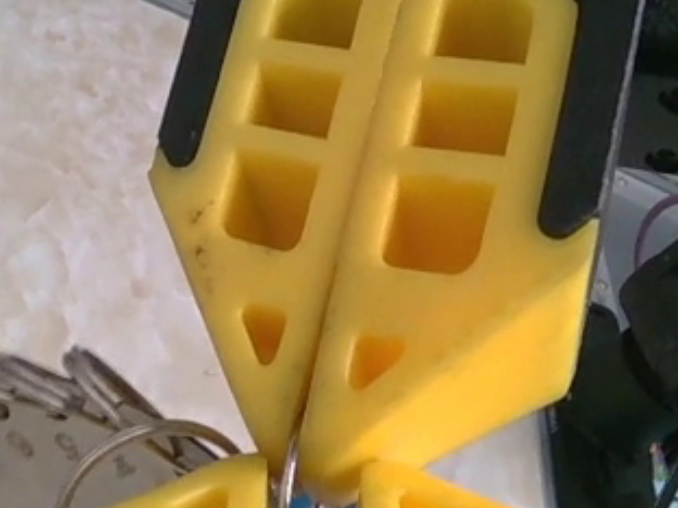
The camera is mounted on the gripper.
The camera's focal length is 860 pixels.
sensor-to-point at (264, 42) distance: 10 cm.
the point at (16, 27) compared to the point at (185, 372), nearer: The point at (185, 372).
the point at (611, 470) depth from viewpoint: 52 cm.
the point at (16, 27) → the point at (618, 461) length: 46 cm.
the point at (264, 42) to the point at (185, 372) dist: 35 cm.
camera range to the point at (340, 220): 9 cm.
